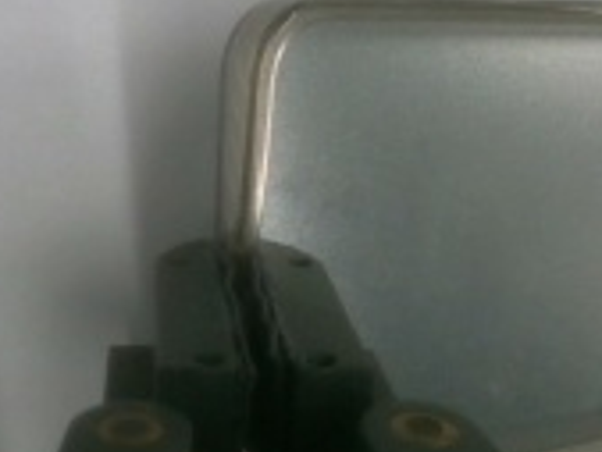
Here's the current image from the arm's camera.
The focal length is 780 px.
How far into the scene is the dark phone case located at (546, 215), counting from the camera? Use cm. A rough figure will do. 13
From the camera, how far is point (215, 115)? Use cm. A rough figure will do. 11
Depth estimate for point (44, 350), please. Use cm. A rough figure will do. 11
Based on this photo, what's the distance between the dark phone case located at (546, 215) and point (69, 290)? Use cm. A rough figure will do. 7
Need depth of point (69, 290) from the camera. Use cm. A rough figure will do. 11
how far apart point (532, 154) and point (44, 350)
Use cm. A rough figure will do. 8
How far is point (55, 72) from me, looking through this camera? Use cm. A rough figure will do. 11
From the camera, how far is point (532, 154)? Use cm. A rough figure will do. 12
